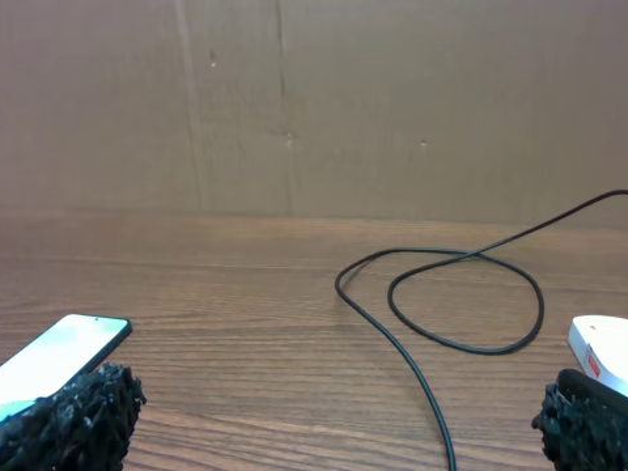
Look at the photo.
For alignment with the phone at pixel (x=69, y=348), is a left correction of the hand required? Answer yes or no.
Yes
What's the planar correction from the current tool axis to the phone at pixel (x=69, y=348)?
24.7 cm to the left, then 17.6 cm down
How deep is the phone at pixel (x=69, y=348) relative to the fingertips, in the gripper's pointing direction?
Around 22.3 cm
